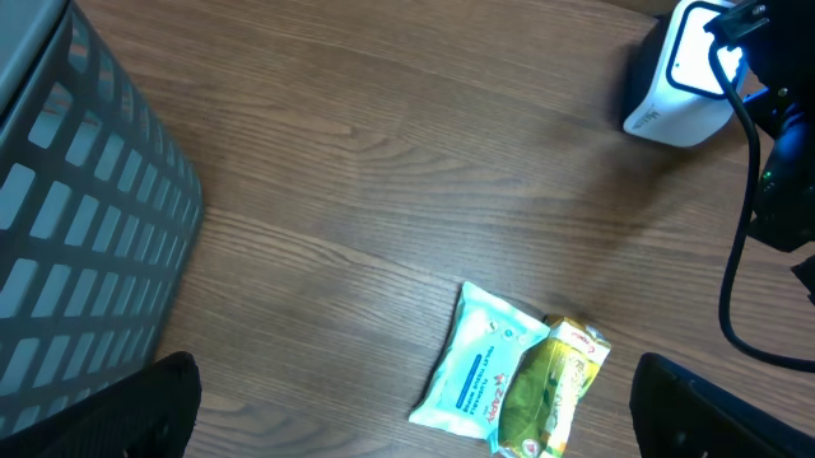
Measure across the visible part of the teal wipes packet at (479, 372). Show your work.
Actual size ≈ 12.3 cm
Edges: (455, 432), (507, 303)
Size in the image = √((507 - 455)² + (432 - 303)²) = 139 px
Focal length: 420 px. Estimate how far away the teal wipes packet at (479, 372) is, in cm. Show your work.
Depth = focal length × actual size / size in the image = 420 × 12.3 / 139 = 37.2 cm
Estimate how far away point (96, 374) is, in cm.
26.8
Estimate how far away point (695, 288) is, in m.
0.428
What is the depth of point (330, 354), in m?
0.382
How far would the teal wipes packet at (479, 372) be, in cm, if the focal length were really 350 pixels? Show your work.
Depth = focal length × actual size / size in the image = 350 × 12.3 / 139 = 31.0 cm
